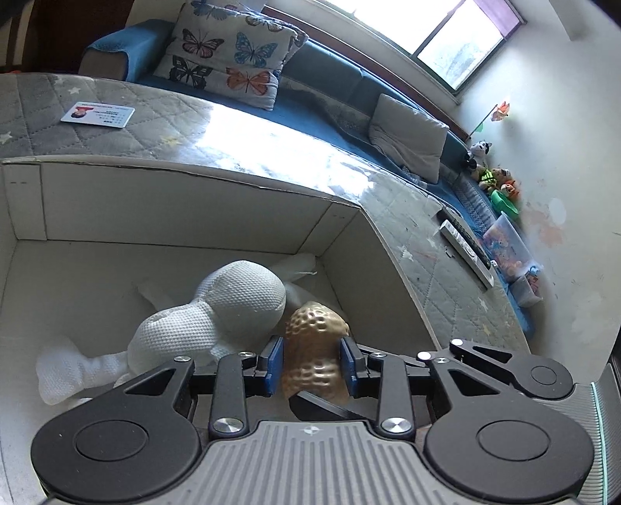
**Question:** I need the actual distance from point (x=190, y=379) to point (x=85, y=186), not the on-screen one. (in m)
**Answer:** 0.133

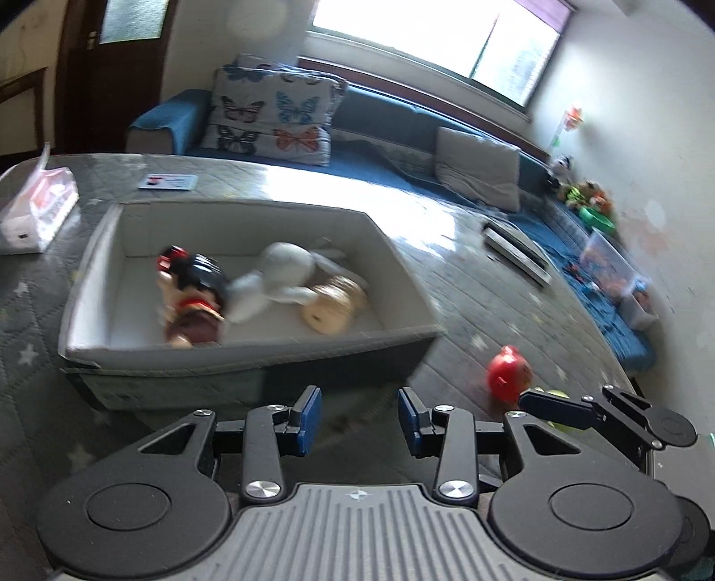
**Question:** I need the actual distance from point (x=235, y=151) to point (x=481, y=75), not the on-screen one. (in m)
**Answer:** 2.271

